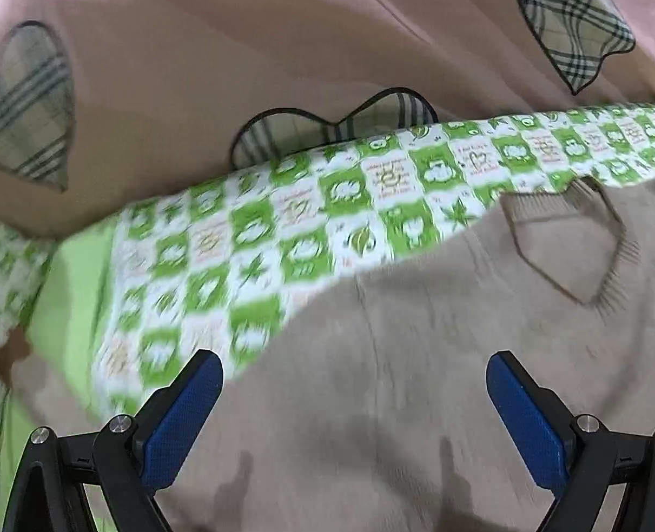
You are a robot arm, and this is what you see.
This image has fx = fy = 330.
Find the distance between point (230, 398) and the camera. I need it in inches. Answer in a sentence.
In camera coordinates, point (230, 398) has a depth of 7.8 in.
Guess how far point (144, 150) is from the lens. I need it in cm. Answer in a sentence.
Along the camera's viewing axis, point (144, 150) is 28.1 cm out.
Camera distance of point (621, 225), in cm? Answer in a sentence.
Point (621, 225) has a depth from the camera of 19.4 cm.
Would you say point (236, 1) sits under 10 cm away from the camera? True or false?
false
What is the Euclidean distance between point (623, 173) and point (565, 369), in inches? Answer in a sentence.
Measured point to point, point (623, 173) and point (565, 369) are 8.4 in apart.
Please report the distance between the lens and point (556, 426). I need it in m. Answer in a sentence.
From the viewpoint of this photo, point (556, 426) is 0.062 m away.
